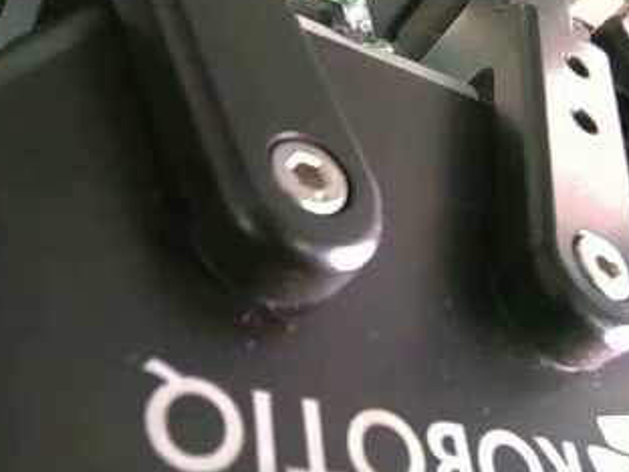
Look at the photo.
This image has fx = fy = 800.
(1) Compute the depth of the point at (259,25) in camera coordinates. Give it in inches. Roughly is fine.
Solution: 3 inches from the camera.
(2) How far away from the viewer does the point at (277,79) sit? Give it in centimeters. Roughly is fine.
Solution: 8 centimeters.
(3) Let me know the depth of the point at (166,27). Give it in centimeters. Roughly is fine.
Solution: Close to 8 centimeters.
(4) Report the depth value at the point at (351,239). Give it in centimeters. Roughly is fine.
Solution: The point at (351,239) sits about 7 centimeters away.
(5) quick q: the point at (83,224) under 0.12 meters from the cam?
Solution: Yes.
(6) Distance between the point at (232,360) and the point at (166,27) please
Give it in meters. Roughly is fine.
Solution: approx 0.03 meters
